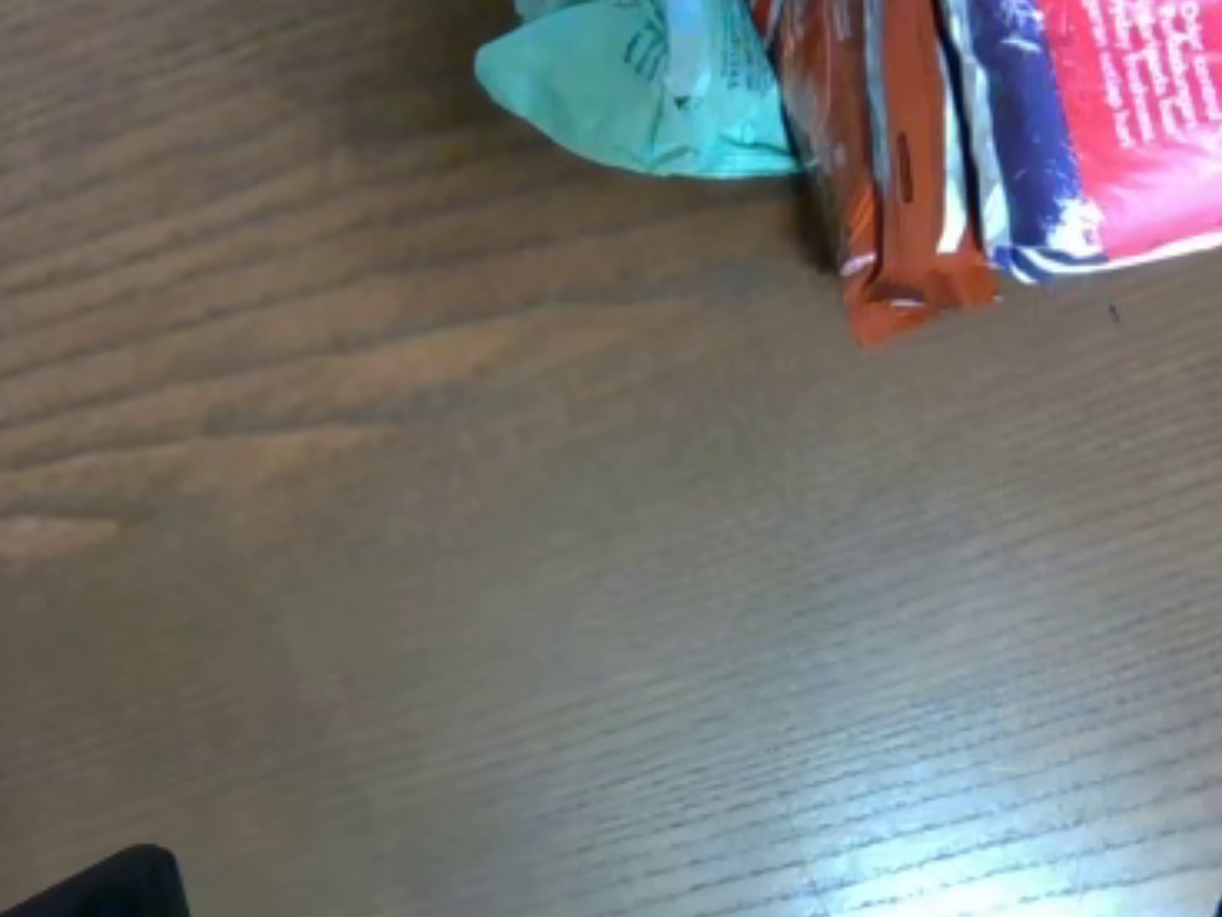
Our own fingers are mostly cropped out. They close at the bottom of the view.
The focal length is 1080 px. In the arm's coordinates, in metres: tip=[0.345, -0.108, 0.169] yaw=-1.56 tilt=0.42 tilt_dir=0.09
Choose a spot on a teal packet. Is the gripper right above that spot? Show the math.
Teal packet: at (629, 68)
Where the gripper would land: (710, 638)
Offset right in the picture ≈ -0.019 m
Offset up in the picture ≈ 0.125 m
Picture right, in the arm's axes = (cos(yaw), sin(yaw)) = (cos(-1.56), sin(-1.56)) = (0.011, -1.000)
Picture up, in the arm's axes = (-sin(yaw), cos(yaw)) = (1.000, 0.011)
Move = offset right · picture right + offset up · picture up = -0.019 · (0.011, -1.000) + 0.125 · (1.000, 0.011) = (0.125, 0.020) m
Goal = tip + move = (0.345, -0.108) + (0.125, 0.020) = (0.470, -0.088) m
Distance to move = √(0.125² + 0.020²) = 0.127 m
Lined up (within 0.02 m)? 0.127 ≥ 0.02, so no
